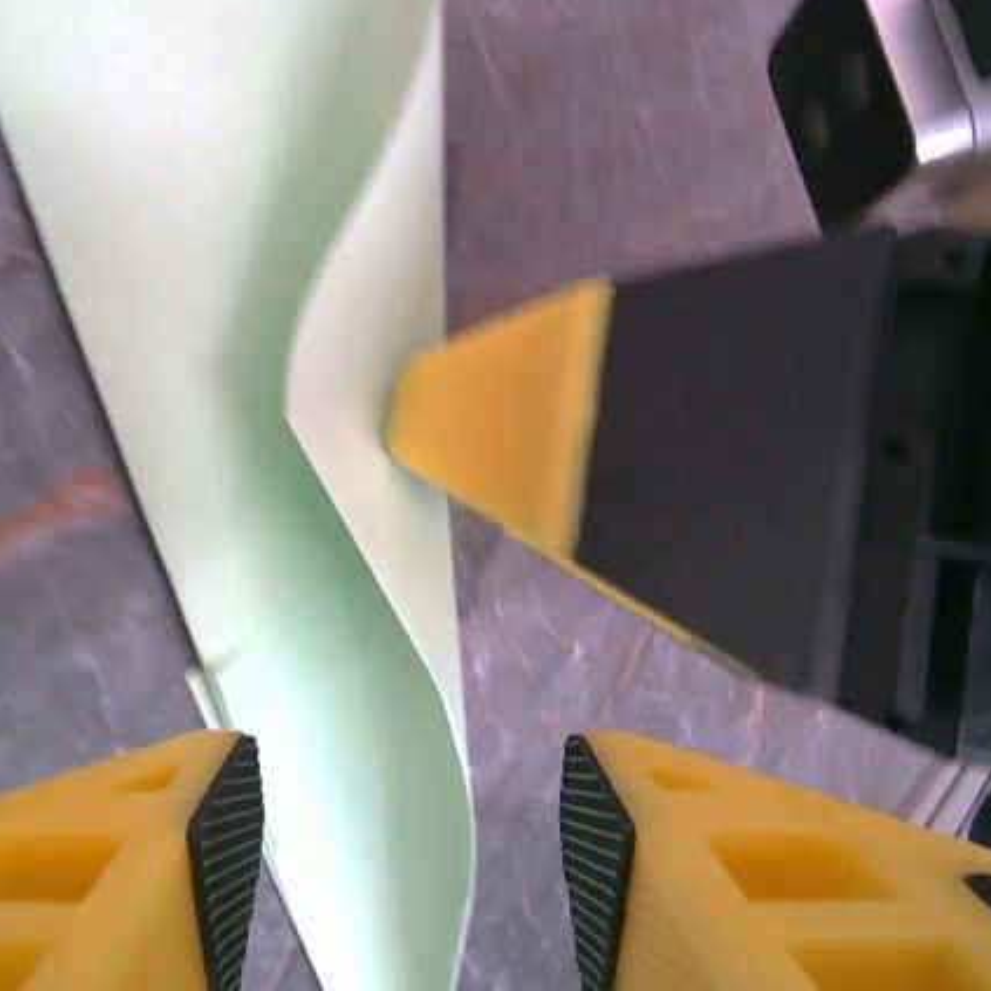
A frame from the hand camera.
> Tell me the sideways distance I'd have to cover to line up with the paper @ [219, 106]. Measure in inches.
left 1.1
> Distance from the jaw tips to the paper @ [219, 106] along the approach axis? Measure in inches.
2.9
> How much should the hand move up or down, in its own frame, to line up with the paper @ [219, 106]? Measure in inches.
up 2.2
